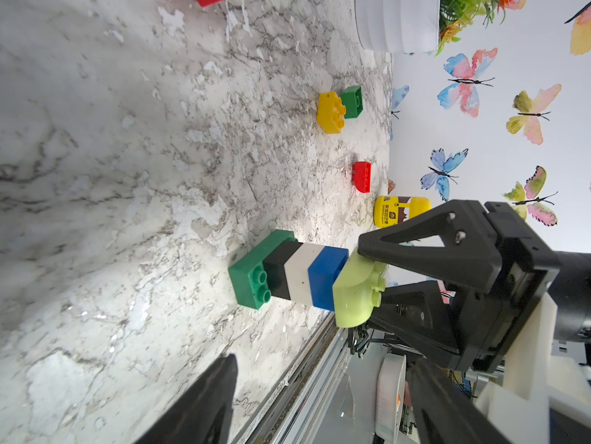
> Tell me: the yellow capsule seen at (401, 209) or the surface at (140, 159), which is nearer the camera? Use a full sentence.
Depth-wise, of the yellow capsule seen at (401, 209) and the surface at (140, 159), the nearer is the surface at (140, 159).
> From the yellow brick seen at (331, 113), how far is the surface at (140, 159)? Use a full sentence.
Measured point to point, the yellow brick seen at (331, 113) and the surface at (140, 159) are 20.4 centimeters apart.
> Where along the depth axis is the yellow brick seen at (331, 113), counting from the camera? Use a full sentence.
In camera coordinates, the yellow brick seen at (331, 113) has a depth of 27.7 centimeters.
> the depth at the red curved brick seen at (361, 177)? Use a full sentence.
In camera coordinates, the red curved brick seen at (361, 177) has a depth of 39.5 centimeters.
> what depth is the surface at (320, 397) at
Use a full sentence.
From the viewpoint of this photo, the surface at (320, 397) is 35.3 centimeters away.
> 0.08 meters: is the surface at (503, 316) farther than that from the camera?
Yep.
